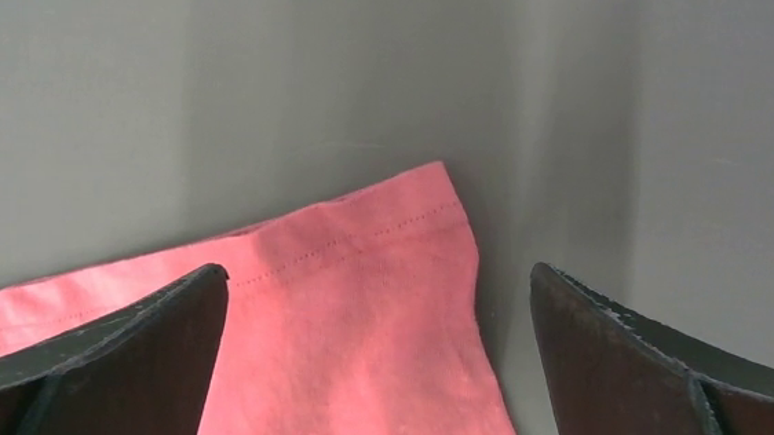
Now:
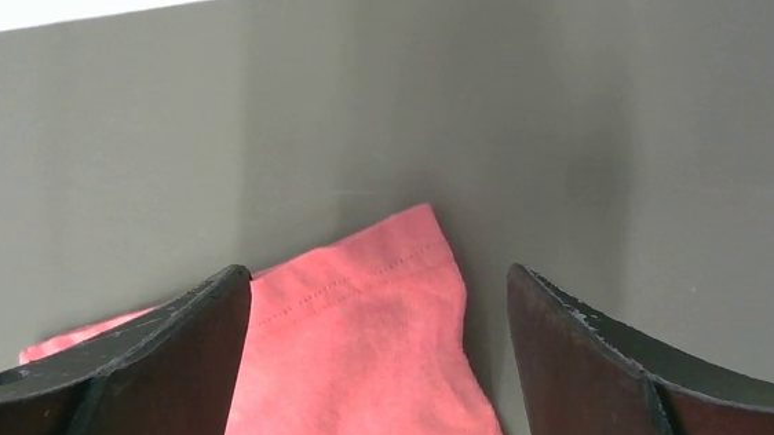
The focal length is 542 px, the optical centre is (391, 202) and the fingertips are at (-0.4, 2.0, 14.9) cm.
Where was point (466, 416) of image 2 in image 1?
[469, 385]
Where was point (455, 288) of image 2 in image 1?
[467, 252]
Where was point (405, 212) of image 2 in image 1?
[417, 169]
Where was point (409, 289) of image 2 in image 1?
[416, 251]
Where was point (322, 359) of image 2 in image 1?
[316, 322]
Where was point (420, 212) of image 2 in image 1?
[433, 170]
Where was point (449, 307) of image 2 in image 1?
[460, 272]
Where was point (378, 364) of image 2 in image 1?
[376, 328]
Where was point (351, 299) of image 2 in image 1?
[351, 259]
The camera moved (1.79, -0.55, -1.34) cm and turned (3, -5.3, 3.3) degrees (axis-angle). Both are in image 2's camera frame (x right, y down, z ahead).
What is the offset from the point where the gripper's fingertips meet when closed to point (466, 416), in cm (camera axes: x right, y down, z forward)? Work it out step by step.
Same point in image 1: (469, 385)
Lens distortion: small
Corrected for the turn = (469, 385) rotated by (-3, 5.3, -3.3) degrees = (535, 415)
Parallax in x = 535 − 466 = 69 px
Pixels from centre = 535 − 391 = 144 px
Depth = (focal length × move right − pixels from centre × move ahead) / parallax = (542 × 1.79 − 144 × (-1.34)) / 69 = (970.18 − (-192.96)) / 69 = 1163.14 / 69 = 16.9 cm
Right of the camera = (x − centre x) × depth / focal length = (466 − 391) × 16.9 / 542 = 2.3 cm
Down from the camera = (y − centre y) × depth / focal length = (416 − 202) × 16.9 / 542 = 6.7 cm
From the fingertips = (right, down, depth) − fingertips = (2.3, 6.7, 16.9) − (-0.4, 2.0, 14.9) = (2.7, 4.7, 2.0) cm
Would the fingertips close on that exact spot? no
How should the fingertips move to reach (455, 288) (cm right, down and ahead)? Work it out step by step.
Same point in image 1: (467, 252)
Lens distortion: small
Corrected for the turn = (467, 252) rotated by (-3, 5.3, -3.3) degrees = (523, 276)
Parallax in x = 523 − 455 = 68 px
Pixels from centre = 523 − 391 = 132 px
Depth = (focal length × move right − pixels from centre × move ahead) / parallax = (542 × 1.79 − 132 × (-1.34)) / 68 = (970.18 − (-176.88)) / 68 = 1147.06 / 68 = 16.9 cm
Right of the camera = (x − centre x) × depth / focal length = (455 − 391) × 16.9 / 542 = 2.0 cm
Down from the camera = (y − centre y) × depth / focal length = (288 − 202) × 16.9 / 542 = 2.7 cm
From the fingertips = (right, down, depth) − fingertips = (2.0, 2.7, 16.9) − (-0.4, 2.0, 14.9) = (2.4, 0.7, 2.0) cm
Would the fingertips close on that exact spot? no
